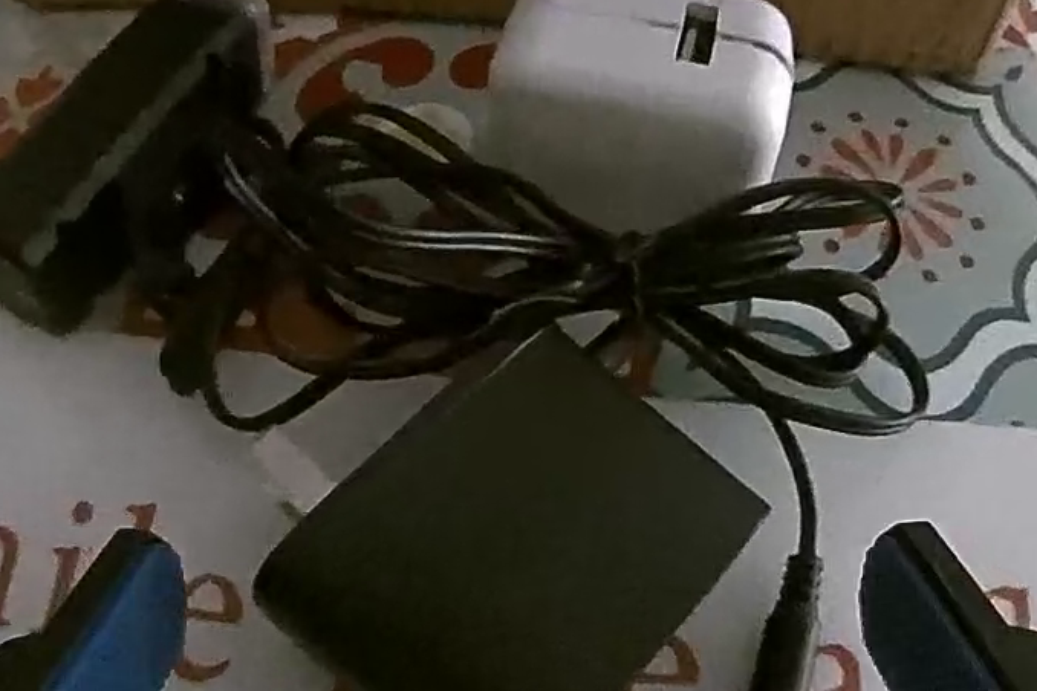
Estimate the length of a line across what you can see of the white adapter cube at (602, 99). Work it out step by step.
Real size ~ 4.2 cm
Endpoints: (487, 77), (785, 134)
Apparent size = sqrt((785 - 487)**2 + (134 - 77)**2) = 303 px
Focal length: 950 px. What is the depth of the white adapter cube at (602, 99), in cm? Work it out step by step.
Distance = focal length * real size / apparent size = 950 * 4.2 / 303 = 13.2 cm
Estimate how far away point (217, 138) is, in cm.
15.3
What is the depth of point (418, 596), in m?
0.097
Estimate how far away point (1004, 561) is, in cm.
12.9
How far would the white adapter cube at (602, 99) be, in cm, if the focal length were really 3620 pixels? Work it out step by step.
Distance = focal length * real size / apparent size = 3620 * 4.2 / 303 = 50.2 cm
